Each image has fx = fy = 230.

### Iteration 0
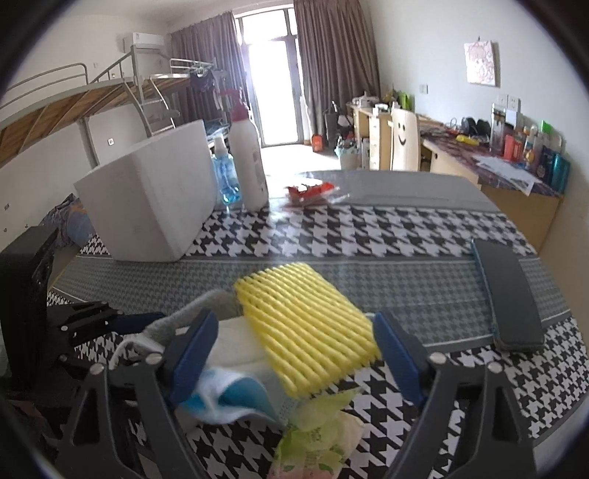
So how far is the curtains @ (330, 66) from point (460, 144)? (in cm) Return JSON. {"estimate_cm": 289.6}
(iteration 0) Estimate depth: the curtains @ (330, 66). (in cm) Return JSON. {"estimate_cm": 247.4}
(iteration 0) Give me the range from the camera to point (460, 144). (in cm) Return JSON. {"estimate_cm": 68.0}

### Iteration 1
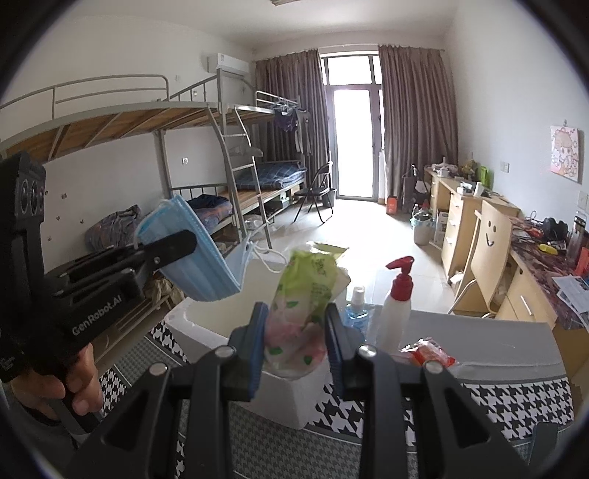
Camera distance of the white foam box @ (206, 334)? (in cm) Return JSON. {"estimate_cm": 19.7}
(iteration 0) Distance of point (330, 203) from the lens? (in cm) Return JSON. {"estimate_cm": 35.7}

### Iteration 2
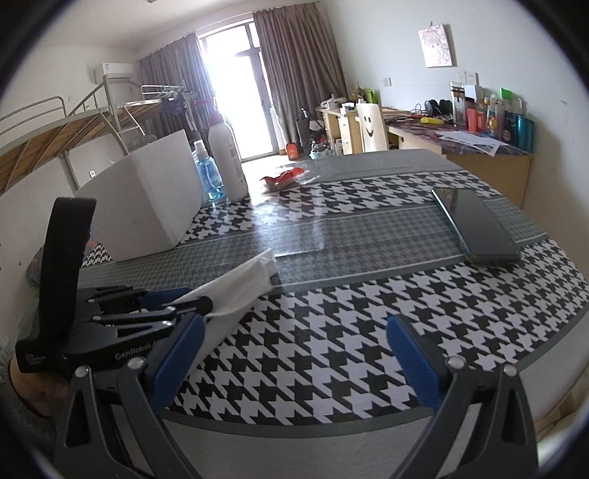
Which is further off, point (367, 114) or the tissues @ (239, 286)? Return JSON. {"estimate": "point (367, 114)"}
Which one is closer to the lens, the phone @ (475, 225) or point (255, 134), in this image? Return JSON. {"estimate": "phone @ (475, 225)"}
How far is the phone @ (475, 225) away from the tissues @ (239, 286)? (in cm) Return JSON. {"estimate_cm": 25.2}

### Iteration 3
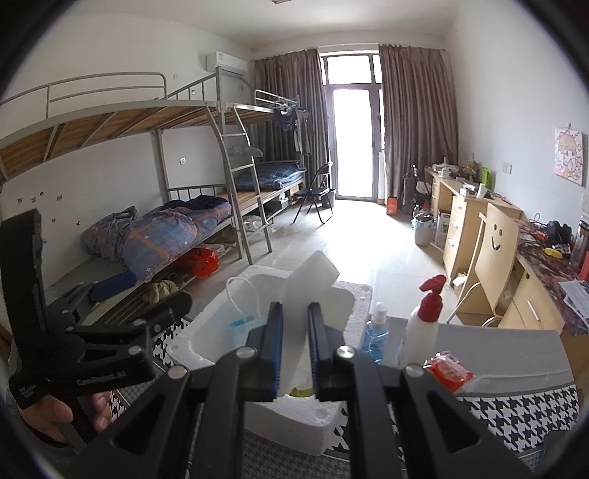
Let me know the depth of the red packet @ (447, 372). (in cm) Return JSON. {"estimate_cm": 24.3}
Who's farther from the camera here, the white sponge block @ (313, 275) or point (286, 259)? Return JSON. {"estimate": "point (286, 259)"}
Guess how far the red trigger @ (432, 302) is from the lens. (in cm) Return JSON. {"estimate_cm": 20.2}
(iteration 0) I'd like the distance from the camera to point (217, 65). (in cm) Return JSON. {"estimate_cm": 244.1}
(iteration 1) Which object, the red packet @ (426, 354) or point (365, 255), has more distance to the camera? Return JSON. {"estimate": "point (365, 255)"}

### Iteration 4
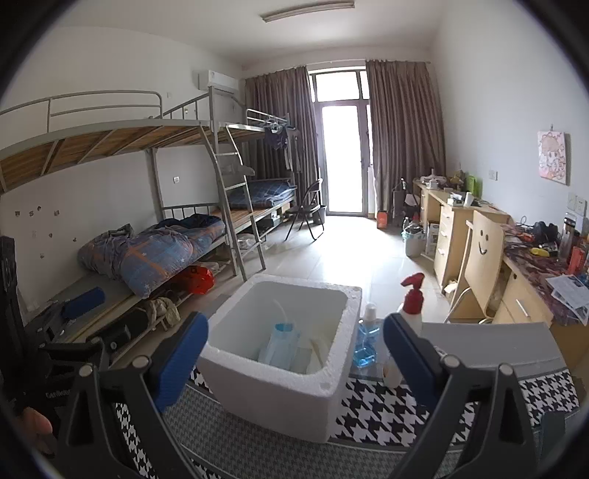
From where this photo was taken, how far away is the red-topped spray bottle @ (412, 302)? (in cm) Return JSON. {"estimate_cm": 24.7}
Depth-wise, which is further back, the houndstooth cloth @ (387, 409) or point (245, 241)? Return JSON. {"estimate": "point (245, 241)"}
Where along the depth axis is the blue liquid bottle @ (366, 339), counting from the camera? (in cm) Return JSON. {"estimate_cm": 31.6}
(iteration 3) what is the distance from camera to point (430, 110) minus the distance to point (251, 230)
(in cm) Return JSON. {"estimate_cm": 32.8}
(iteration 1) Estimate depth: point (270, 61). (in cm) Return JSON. {"estimate_cm": 281.1}
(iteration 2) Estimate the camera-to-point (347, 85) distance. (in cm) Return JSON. {"estimate_cm": 262.8}
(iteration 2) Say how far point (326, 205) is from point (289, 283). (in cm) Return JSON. {"estimate_cm": 14.5}
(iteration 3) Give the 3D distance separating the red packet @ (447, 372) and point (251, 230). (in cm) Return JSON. {"estimate_cm": 189.3}
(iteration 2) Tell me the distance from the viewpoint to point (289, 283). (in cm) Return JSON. {"estimate_cm": 20.4}
